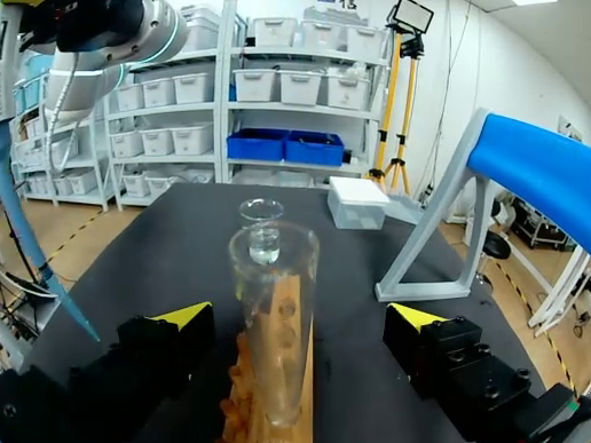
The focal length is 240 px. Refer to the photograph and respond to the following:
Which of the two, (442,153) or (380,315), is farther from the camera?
(442,153)

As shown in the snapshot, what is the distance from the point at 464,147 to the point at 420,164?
92.58 inches

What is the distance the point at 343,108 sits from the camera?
60.36 inches

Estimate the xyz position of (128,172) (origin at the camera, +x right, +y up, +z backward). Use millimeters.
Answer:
(-1742, 512, -2051)

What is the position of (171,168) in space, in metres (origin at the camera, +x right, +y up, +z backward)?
(-1.172, 0.495, -2.029)

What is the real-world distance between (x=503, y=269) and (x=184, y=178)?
2.959 metres

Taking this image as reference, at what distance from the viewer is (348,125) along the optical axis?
6.854ft

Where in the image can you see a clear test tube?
(272, 322)

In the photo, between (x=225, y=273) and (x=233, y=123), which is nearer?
(x=225, y=273)

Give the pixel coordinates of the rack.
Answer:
(274,435)

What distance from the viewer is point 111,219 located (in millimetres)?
1841

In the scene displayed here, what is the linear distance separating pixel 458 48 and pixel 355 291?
107.84 inches

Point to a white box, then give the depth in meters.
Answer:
(360,200), 0.448 meters

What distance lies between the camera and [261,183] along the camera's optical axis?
2.003m

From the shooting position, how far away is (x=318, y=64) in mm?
1750

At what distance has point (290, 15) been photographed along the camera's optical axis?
158.9 cm

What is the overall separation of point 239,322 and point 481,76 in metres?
3.072

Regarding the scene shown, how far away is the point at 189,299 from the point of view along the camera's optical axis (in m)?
0.287

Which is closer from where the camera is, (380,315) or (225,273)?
(380,315)

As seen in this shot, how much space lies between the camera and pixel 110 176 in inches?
80.54
